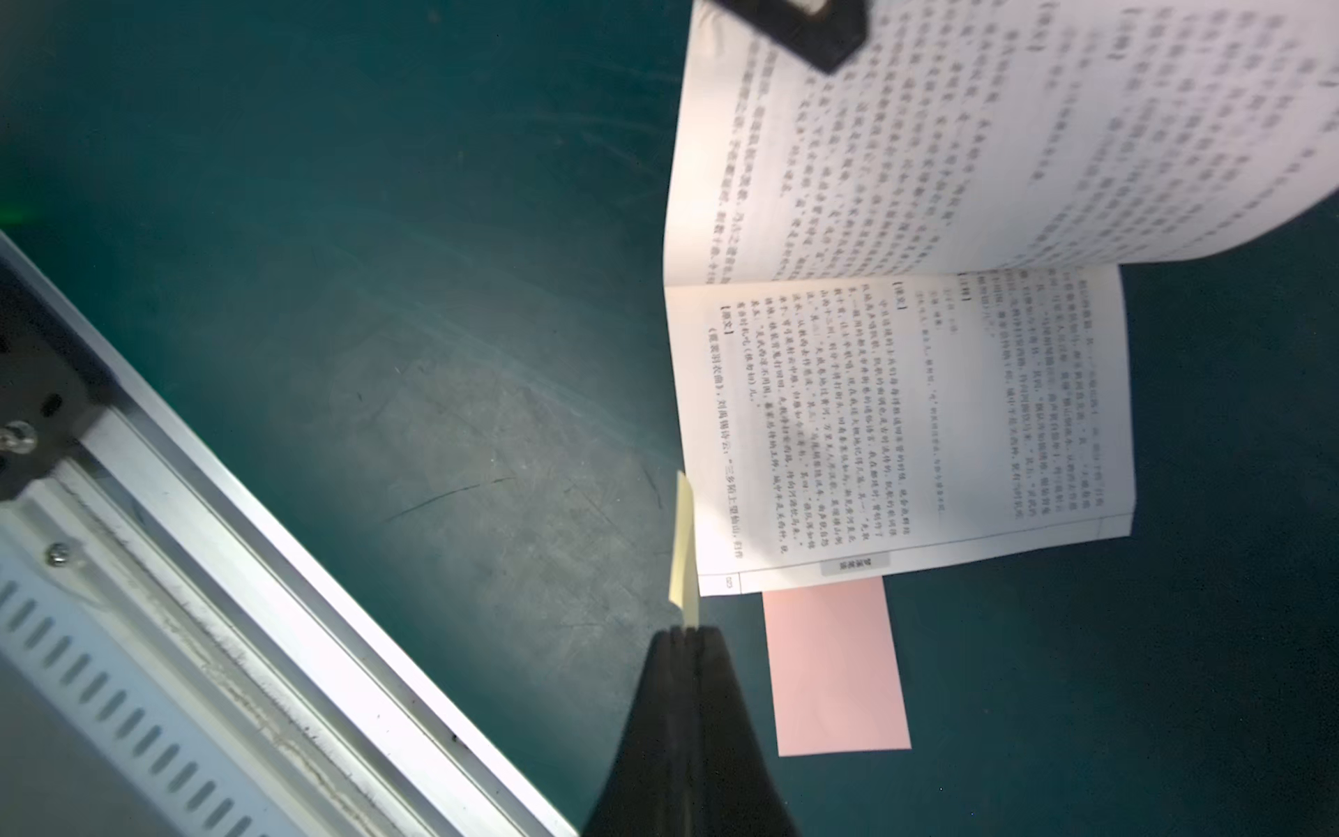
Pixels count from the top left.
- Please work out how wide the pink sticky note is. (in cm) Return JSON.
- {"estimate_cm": 5.7}
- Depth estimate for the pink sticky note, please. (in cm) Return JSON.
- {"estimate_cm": 21.3}
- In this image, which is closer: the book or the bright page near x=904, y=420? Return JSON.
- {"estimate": "book"}
